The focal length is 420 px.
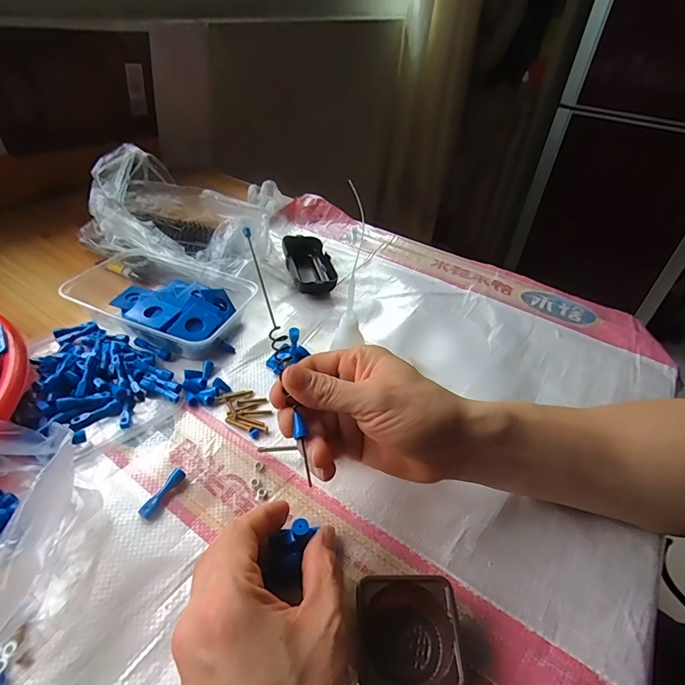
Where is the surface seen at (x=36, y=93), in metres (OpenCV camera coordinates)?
(-0.438, -0.356, 0.598)

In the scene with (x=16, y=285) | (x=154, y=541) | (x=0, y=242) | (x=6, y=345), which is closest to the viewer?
(x=154, y=541)

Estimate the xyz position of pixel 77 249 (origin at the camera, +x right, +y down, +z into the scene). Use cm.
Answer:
(-34.7, -12.1, 54.8)

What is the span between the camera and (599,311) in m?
0.51

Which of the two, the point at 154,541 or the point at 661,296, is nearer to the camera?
the point at 154,541

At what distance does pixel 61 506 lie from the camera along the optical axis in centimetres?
25.0

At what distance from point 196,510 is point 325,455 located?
4.52 inches

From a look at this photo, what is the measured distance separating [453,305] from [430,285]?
4.2cm

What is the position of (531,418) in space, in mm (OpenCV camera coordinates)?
(121, 49, 268)

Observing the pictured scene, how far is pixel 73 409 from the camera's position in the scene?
0.34m

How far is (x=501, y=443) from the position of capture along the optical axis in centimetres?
25.9

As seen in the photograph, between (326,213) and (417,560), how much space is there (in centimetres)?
52.4

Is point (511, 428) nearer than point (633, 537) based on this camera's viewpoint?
Yes

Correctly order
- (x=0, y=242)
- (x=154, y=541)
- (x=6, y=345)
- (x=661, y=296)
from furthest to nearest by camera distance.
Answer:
(x=661, y=296) > (x=0, y=242) > (x=6, y=345) > (x=154, y=541)

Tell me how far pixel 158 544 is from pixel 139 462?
70 mm

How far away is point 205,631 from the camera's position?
175mm

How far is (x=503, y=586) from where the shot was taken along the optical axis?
26.3 centimetres

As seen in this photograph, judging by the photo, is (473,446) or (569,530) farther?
(569,530)

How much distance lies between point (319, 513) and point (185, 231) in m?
0.40

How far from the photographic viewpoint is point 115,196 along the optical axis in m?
0.50

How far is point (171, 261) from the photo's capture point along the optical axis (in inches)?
18.59

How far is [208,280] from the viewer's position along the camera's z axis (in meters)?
0.47

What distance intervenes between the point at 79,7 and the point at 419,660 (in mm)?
1007
